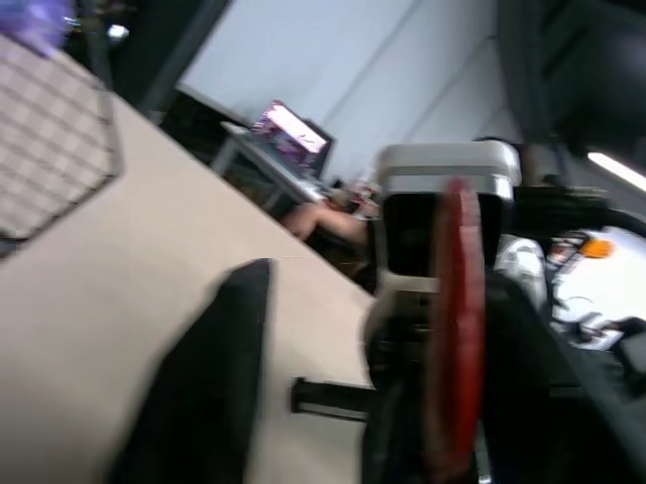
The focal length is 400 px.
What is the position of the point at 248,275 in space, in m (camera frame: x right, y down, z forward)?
(-0.016, 0.007, 0.087)

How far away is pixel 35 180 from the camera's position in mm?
282

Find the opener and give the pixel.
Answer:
(450,333)

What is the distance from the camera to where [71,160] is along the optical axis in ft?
1.120

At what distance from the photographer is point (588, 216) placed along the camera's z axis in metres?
0.124

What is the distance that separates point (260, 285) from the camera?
86 millimetres

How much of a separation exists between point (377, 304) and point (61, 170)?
0.289 metres

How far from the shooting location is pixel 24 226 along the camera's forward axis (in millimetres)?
233

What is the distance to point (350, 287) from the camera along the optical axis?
59.1 centimetres

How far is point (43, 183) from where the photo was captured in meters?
0.287

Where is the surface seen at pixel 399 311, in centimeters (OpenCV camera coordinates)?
(2.8, 2.4, 14.6)

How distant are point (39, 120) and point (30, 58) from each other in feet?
0.716

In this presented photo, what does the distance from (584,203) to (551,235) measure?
0.014 meters

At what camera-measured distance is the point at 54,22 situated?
1.705ft

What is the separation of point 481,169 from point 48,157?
342 mm
